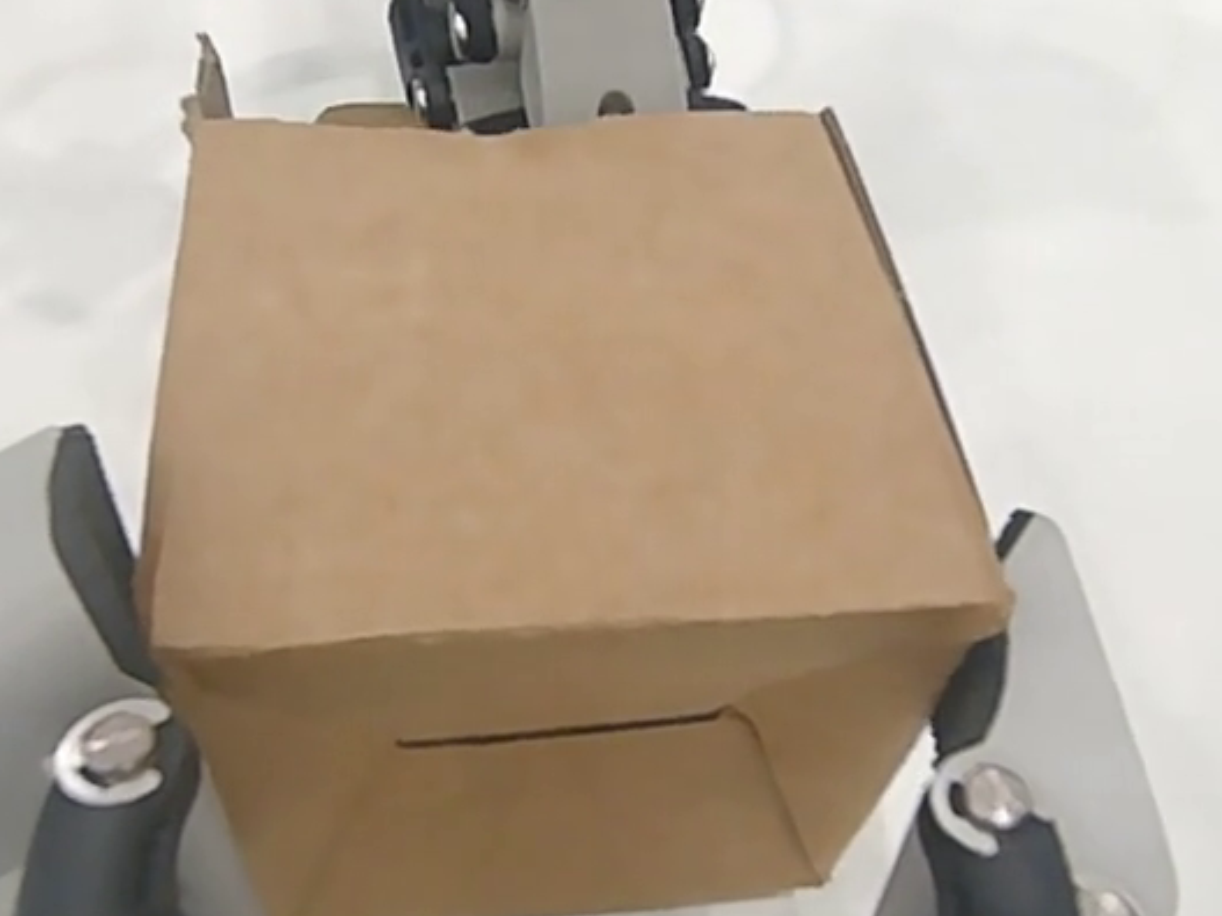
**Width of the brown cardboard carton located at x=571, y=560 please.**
About 8 centimetres

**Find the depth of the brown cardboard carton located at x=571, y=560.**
About 11 centimetres

